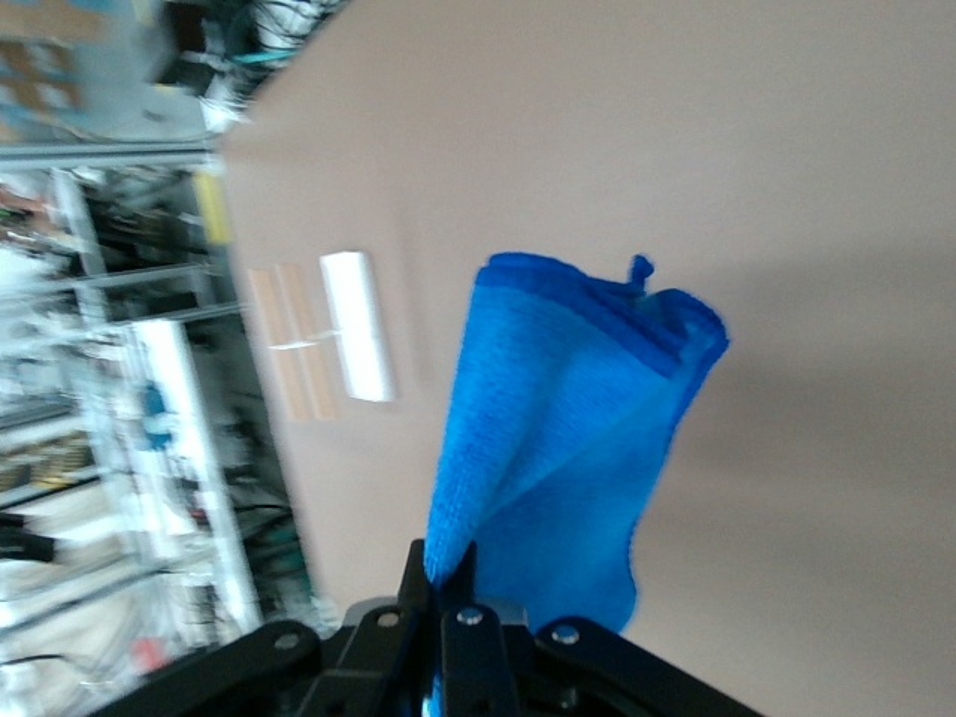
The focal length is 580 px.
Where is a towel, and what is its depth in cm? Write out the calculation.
Location: (583, 369)
Endpoints: (453, 395), (661, 469)
Span in the image = √((661 − 453)² + (469 − 395)²) = 221 px
Real span ≈ 6.8 cm
Depth = focal length × real span / span in the image = 580 × 6.8 / 221 = 17.8 cm
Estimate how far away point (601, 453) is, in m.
0.174
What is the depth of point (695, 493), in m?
0.514
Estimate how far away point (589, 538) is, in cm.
17.8
